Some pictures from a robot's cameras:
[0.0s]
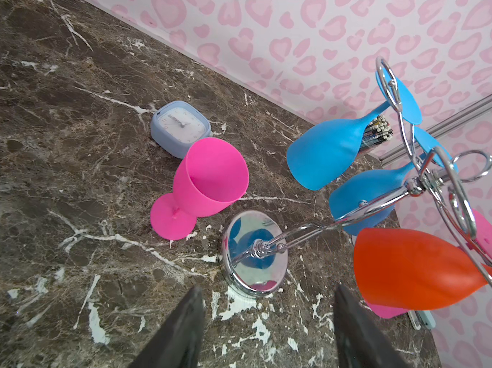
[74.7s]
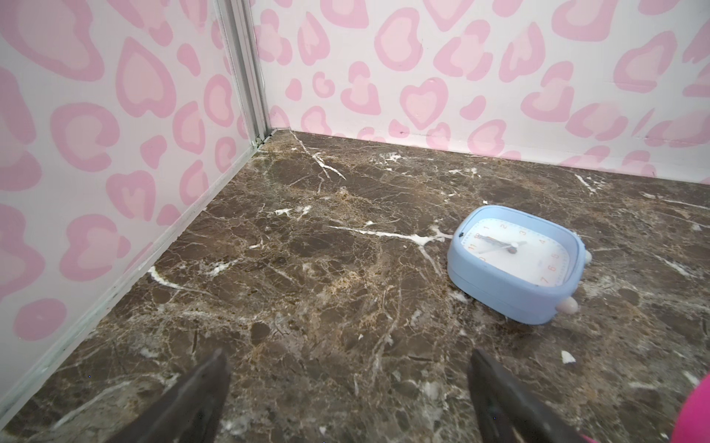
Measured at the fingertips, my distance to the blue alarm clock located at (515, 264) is 7.0 in.
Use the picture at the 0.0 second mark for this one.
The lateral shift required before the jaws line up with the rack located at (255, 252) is 0.6 in to the left.
